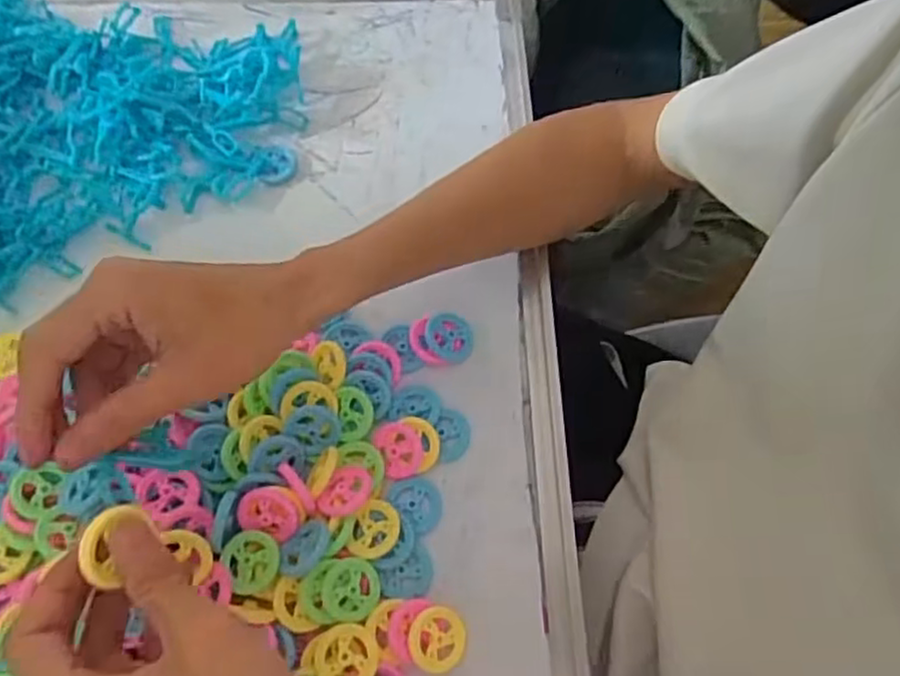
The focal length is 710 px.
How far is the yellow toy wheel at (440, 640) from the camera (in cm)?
34.5
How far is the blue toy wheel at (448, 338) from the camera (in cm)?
41.3
